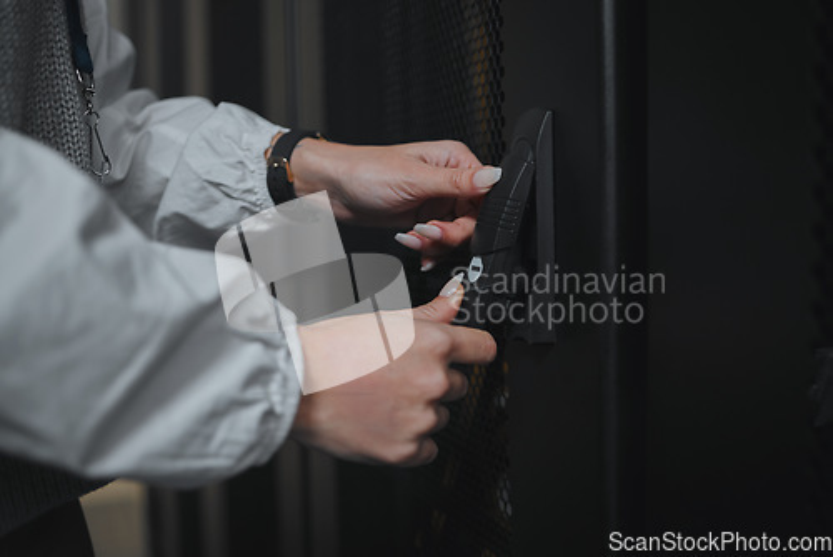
length (the lanyard clip): 7.7 cm.
width of the lanyard clip: 1.0 cm.
the wristwatch breadth: 1.8 cm.
the lock tip-to-tip length: 14.2 cm.
the wristwatch seen at (282, 165) ↔ the lock seen at (517, 235) distance: 26.0 cm.
